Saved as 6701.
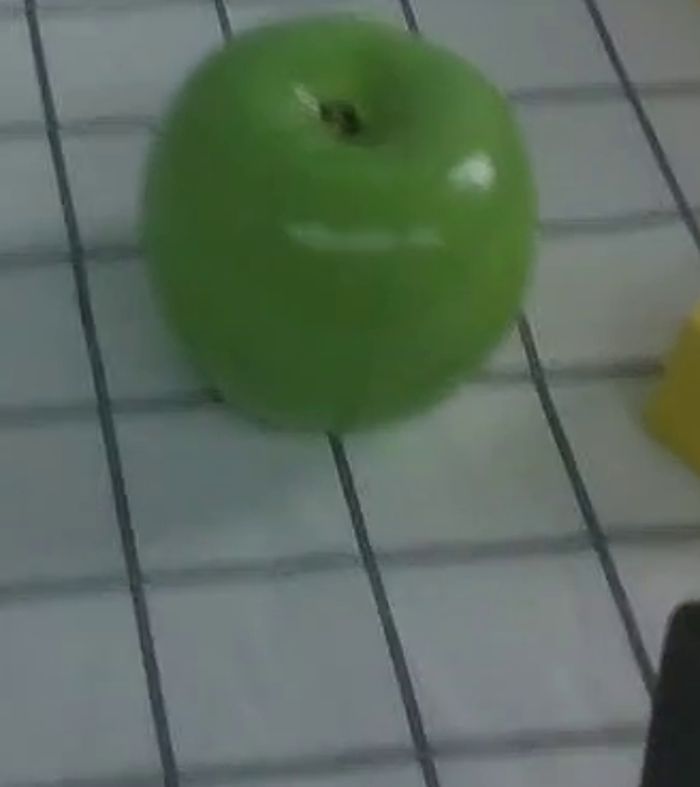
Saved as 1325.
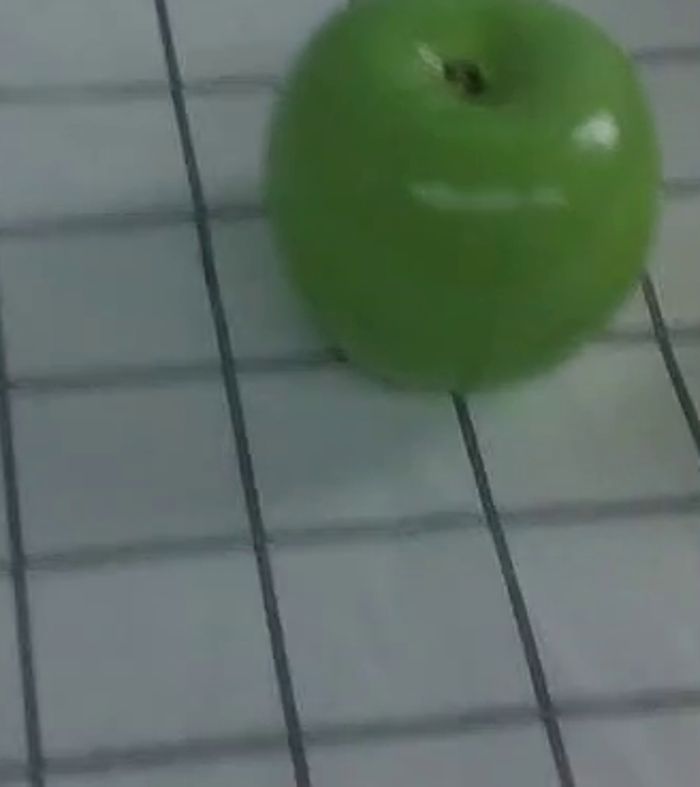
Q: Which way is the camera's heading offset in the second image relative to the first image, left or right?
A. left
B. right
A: A
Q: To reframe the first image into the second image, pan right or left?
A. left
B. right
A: A
